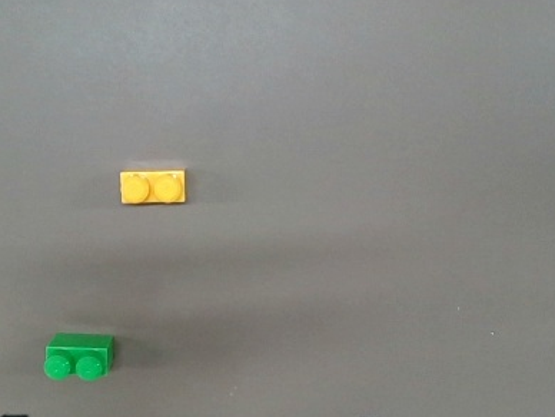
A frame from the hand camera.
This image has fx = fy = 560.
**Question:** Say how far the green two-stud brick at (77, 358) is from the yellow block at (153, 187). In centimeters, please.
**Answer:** 19.6cm

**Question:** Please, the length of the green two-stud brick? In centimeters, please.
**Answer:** 6.6cm

